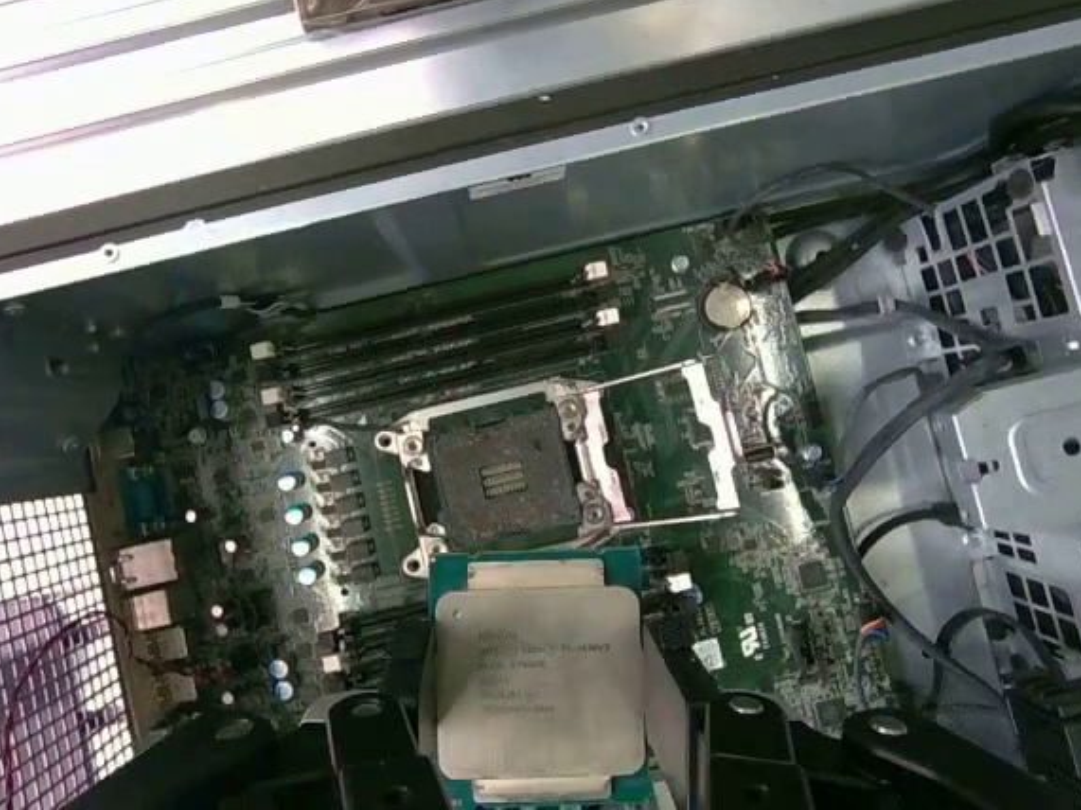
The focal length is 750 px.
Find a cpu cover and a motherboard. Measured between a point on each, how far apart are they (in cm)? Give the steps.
Cpu cover: at (667, 441), depth ≈ 33.0 cm
Motherboard: at (754, 612), depth ≈ 32.4 cm
Difference in the image plane ≈ 8.2 cm
Depth difference = 33.0 - 32.4 = 0.6 cm
Distance = √(difference in the image plane² + depth difference²) = √(8.2² + 0.6²) = 8.2 cm
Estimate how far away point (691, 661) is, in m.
0.134
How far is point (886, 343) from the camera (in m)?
0.345
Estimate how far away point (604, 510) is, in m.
0.322
